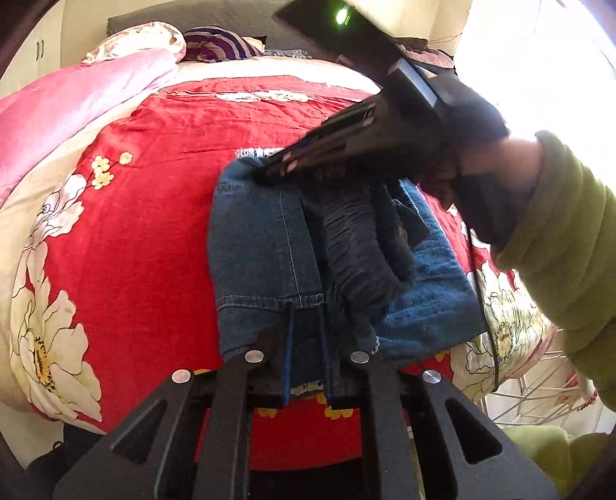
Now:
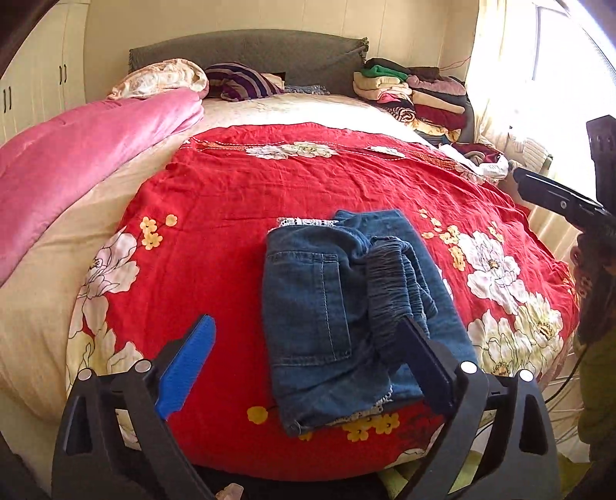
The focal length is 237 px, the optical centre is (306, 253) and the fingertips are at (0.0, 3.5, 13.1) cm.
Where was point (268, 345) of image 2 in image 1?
[214, 286]
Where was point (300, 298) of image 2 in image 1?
[253, 230]
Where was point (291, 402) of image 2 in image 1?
[239, 351]
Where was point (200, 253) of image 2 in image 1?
[150, 188]
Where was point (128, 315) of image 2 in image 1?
[64, 259]
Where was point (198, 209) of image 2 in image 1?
[155, 146]
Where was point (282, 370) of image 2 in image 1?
[229, 312]
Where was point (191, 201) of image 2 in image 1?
[149, 139]
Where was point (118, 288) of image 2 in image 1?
[60, 231]
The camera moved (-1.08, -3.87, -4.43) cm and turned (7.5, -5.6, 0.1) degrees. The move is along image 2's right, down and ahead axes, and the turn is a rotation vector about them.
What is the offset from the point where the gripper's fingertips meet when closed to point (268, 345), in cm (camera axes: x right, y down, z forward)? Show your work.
Same point in image 1: (214, 286)
Lens distortion: too large to triangulate
Estimated depth ~ 17.5 cm
Right of the camera ~ -3.0 cm
Down from the camera ~ 7.2 cm
Offset = (right, down, depth) - fingertips = (-3.0, 7.2, 17.5) - (0.0, 3.5, 13.1) = (-3.0, 3.7, 4.4) cm
Would the fingertips close on that exact spot? no
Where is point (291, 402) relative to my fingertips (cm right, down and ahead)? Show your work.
Same point in image 1: (239, 351)
Lens distortion: too large to triangulate
Estimated depth ~ 14.2 cm
Right of the camera ~ -1.0 cm
Down from the camera ~ 10.5 cm
Offset = (right, down, depth) - fingertips = (-1.0, 10.5, 14.2) - (0.0, 3.5, 13.1) = (-1.0, 7.0, 1.1) cm
Would the fingertips close on that exact spot? no
